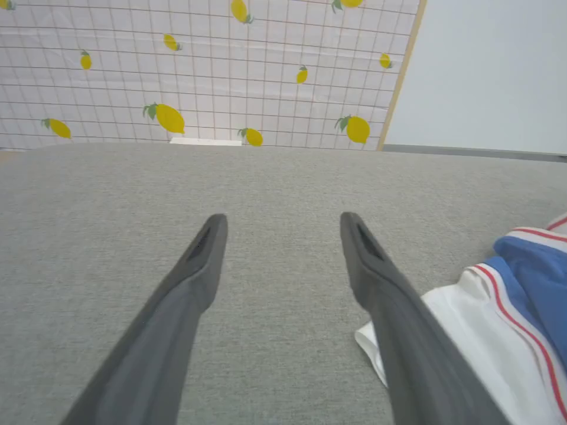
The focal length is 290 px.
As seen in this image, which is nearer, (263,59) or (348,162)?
(348,162)

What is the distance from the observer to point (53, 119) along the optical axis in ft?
2.59

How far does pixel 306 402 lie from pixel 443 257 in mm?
163

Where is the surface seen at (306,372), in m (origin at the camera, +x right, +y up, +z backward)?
(0.013, -0.088, -0.163)

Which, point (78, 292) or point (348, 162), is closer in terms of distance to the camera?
point (78, 292)

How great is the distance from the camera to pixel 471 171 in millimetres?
383

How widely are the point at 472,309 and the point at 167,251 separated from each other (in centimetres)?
22.4

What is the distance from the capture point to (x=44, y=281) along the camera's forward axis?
202 millimetres

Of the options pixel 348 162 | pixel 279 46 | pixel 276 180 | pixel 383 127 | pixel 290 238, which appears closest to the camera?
pixel 290 238

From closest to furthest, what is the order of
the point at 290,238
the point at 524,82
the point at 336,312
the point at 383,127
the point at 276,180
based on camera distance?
the point at 336,312 → the point at 290,238 → the point at 276,180 → the point at 383,127 → the point at 524,82

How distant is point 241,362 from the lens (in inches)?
6.55

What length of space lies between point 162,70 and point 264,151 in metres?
0.55

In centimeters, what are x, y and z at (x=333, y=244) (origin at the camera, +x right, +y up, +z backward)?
(4.1, -2.6, -24.5)

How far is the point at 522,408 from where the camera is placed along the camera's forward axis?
16.0 centimetres

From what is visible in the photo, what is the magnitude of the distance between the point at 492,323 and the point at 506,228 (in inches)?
5.28

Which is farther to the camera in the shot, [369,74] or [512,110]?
[512,110]

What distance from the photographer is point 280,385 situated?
158mm

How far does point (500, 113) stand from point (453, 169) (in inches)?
38.57

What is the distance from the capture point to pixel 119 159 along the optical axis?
1.127ft

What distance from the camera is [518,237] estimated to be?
237 millimetres

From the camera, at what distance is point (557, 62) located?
0.99 metres

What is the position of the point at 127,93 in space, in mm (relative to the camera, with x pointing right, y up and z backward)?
(-427, 326, -766)

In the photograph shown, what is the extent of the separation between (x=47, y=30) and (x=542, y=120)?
1.65 metres
